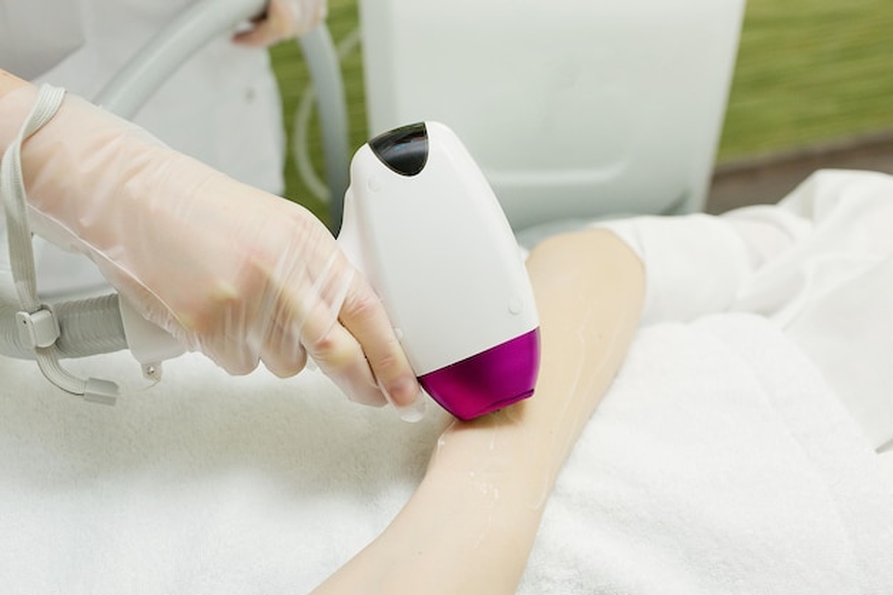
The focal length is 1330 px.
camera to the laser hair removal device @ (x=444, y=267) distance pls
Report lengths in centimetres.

Roughly 64.4 centimetres from the viewpoint.

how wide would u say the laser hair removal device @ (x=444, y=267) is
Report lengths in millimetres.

The laser hair removal device @ (x=444, y=267): about 71 millimetres.

